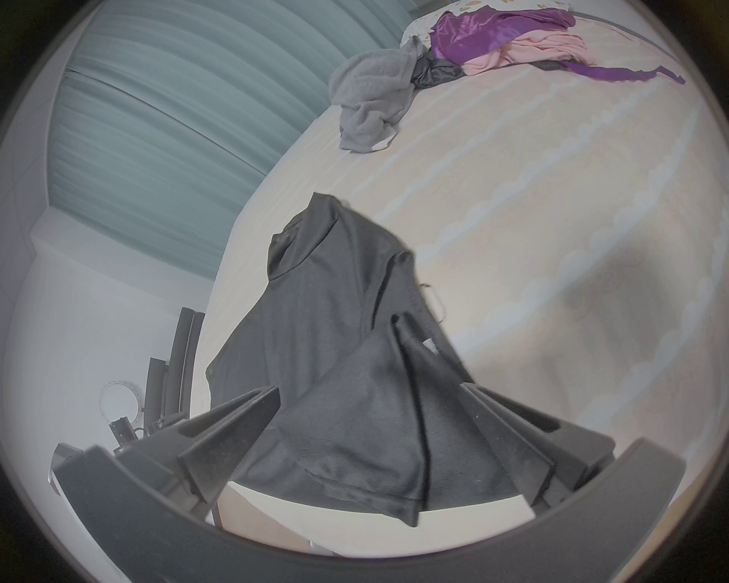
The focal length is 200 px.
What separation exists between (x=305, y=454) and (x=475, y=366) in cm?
15.2

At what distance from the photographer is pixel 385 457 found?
10.3cm

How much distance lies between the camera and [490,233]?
0.409 ft

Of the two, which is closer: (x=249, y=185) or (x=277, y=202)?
(x=277, y=202)

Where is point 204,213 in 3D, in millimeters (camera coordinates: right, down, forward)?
(-1402, -687, 1369)

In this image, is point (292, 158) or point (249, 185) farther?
point (249, 185)

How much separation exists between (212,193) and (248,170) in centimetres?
38.7

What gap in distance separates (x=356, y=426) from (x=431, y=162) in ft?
0.841

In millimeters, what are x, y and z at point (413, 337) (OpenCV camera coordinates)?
(32, 30, 124)

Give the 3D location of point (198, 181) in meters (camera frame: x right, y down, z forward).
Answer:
(-1.275, -0.847, 1.111)

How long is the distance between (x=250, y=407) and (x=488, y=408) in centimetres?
9.5

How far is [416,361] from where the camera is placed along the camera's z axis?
0.383 ft

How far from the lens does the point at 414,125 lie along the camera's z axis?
23.2 cm

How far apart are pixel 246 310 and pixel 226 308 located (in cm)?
21.3

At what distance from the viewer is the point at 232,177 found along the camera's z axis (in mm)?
1188

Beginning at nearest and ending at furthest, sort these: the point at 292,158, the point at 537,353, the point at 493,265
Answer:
the point at 537,353
the point at 493,265
the point at 292,158

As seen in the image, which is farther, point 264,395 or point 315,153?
point 315,153

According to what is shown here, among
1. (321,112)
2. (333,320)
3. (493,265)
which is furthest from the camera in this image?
(321,112)

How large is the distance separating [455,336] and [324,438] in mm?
127

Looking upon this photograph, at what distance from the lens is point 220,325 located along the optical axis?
0.526m

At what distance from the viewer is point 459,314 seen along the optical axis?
0.405 ft

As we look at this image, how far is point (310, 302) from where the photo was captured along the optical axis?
0.723 feet

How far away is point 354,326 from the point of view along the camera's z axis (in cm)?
17.1
